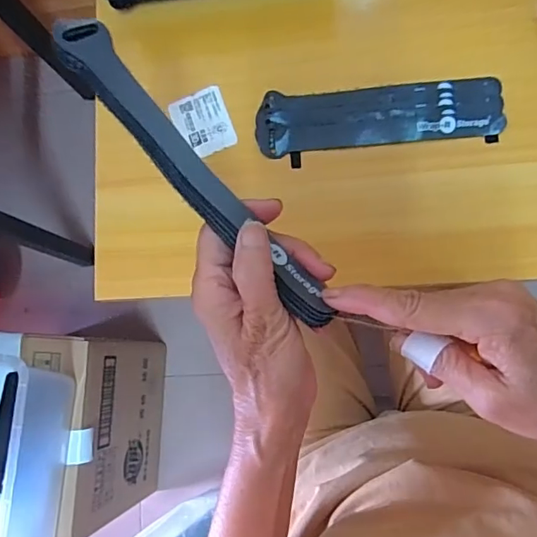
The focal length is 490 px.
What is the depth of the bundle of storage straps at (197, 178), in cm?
25.3
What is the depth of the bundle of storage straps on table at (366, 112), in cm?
41.4
